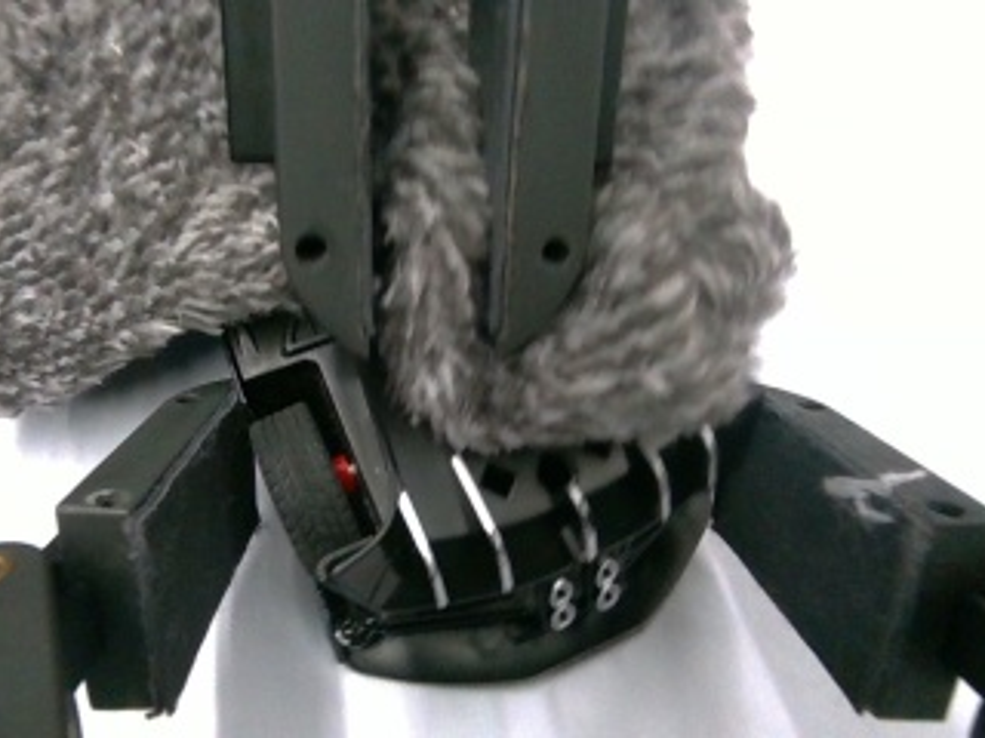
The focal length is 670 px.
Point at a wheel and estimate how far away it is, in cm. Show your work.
Location: (306, 493)
Edge pixels: (274, 416), (332, 549)
Span in the image = √((332 - 274)² + (549 - 416)²) = 145 px
True span ≈ 1.7 cm
Depth = focal length · true span / span in the image = 670 · 1.7 / 145 = 7.9 cm
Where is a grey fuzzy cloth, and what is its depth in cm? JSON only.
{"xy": [66, 222], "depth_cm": 8.3}
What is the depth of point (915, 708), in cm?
5.8
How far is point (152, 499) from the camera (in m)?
0.061
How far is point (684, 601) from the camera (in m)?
0.104
